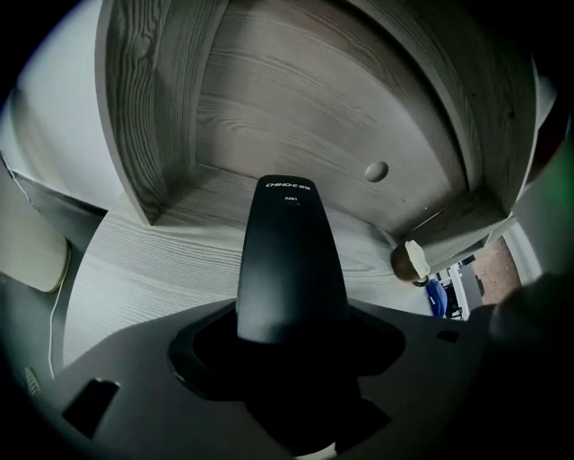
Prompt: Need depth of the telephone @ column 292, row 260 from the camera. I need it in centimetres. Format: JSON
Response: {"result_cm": 9.6}

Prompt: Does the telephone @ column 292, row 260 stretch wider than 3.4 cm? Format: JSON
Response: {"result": true}

